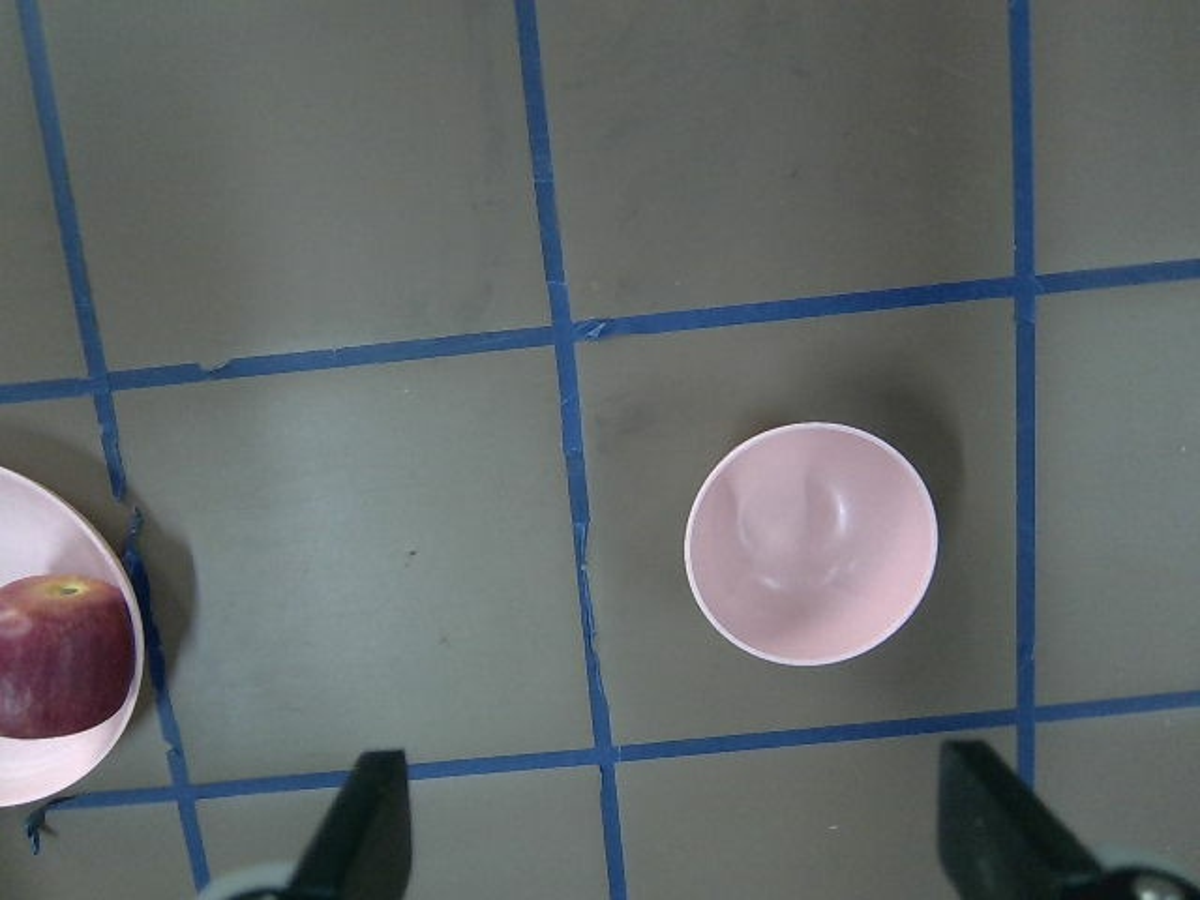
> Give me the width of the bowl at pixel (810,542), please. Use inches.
4.7 inches
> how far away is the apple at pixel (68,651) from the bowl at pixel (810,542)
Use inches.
14.6 inches
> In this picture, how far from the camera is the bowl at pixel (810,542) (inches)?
18.2 inches
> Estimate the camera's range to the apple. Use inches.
16.2 inches
